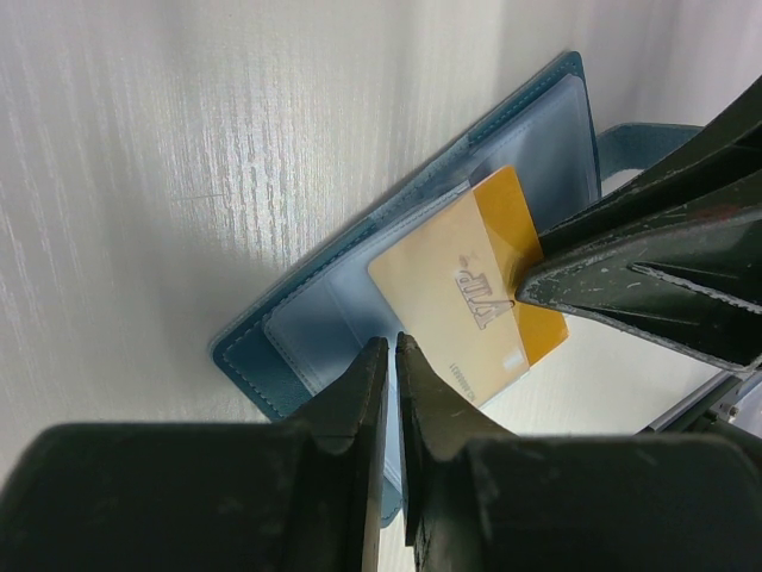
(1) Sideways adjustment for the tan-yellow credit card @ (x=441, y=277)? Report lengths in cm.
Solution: Right by 1.6 cm.
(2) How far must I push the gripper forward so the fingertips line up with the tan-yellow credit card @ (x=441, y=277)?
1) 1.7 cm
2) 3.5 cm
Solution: 1)
